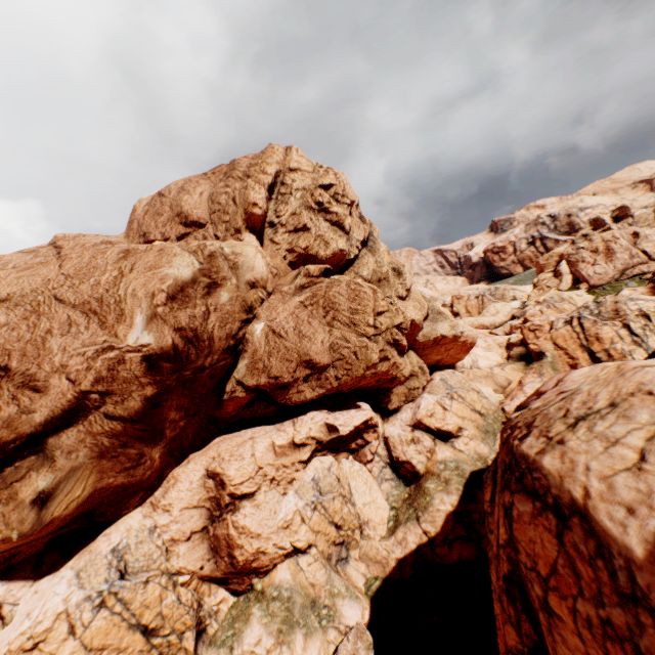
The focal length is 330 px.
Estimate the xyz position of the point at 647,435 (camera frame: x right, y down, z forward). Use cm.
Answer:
(638, 215, 654)

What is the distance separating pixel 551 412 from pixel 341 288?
17266 millimetres

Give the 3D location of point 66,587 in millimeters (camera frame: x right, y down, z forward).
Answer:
(-12332, 12284, 15445)

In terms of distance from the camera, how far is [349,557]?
2223cm

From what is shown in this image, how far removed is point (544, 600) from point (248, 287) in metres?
21.8

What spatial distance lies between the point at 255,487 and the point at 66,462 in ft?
32.7

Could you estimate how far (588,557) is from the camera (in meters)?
6.31

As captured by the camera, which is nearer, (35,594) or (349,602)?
(35,594)

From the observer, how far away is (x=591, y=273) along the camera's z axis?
40.4 meters

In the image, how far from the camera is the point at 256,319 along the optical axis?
76.7 ft

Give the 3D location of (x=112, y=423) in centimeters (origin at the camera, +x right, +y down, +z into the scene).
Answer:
(-1045, 464, 1588)

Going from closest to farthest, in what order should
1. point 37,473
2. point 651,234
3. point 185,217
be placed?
point 37,473
point 185,217
point 651,234

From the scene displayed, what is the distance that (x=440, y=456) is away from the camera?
25.3 m

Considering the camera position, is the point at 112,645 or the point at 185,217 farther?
the point at 185,217

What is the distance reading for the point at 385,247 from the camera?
31.4 meters

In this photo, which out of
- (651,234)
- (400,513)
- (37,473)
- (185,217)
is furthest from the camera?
(651,234)

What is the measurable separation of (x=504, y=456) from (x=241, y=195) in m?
25.0

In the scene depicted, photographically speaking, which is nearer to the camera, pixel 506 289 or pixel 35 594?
pixel 35 594

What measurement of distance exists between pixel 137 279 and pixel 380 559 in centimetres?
2246

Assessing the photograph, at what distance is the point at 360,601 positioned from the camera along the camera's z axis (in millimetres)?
19125

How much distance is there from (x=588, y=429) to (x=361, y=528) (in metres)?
20.3

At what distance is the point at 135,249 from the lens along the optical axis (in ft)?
59.1

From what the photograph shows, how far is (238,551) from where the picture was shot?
60.7 ft
